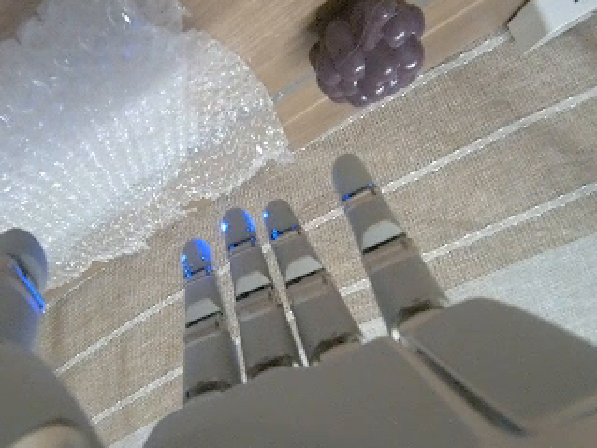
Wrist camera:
Would you say the spot at [509, 225] lies more than 40cm from where the camera is? (Y/N)
Answer: Y
the depth at the spot at [261, 68] in centimetres? Leave out the unit.
Answer: 30.3
the depth at the spot at [481, 276] in centimetres? Leave out the unit.
Answer: 64.3
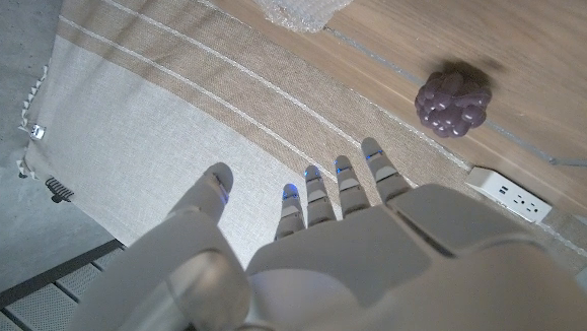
Would you say the spot at [510, 2] lies more than 7cm from where the camera is? (Y/N)
Answer: Y
the depth at the ball at [451, 101] in centimetres? Leave out the unit.
Answer: 22.5
the depth at the white power strip at [509, 192] in centimetres? Leave out the unit.
Answer: 48.4
